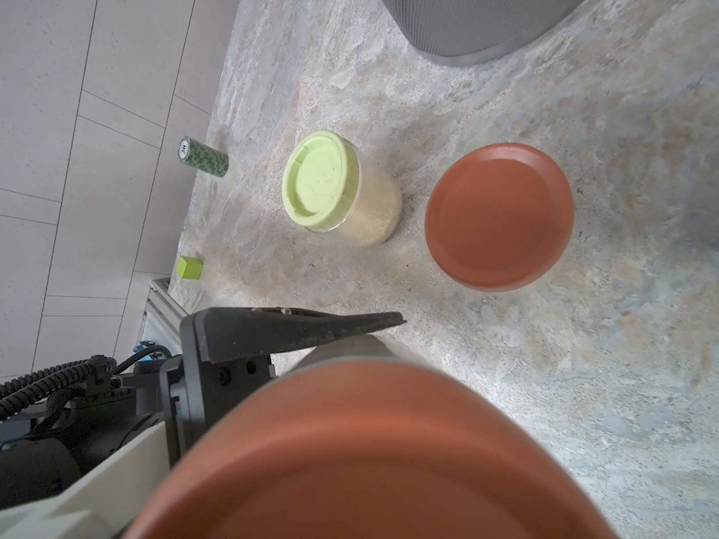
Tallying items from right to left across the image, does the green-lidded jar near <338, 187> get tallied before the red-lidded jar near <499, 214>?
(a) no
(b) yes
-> (a) no
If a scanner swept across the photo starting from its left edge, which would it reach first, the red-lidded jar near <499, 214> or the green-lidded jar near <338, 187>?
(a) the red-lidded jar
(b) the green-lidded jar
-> (b) the green-lidded jar
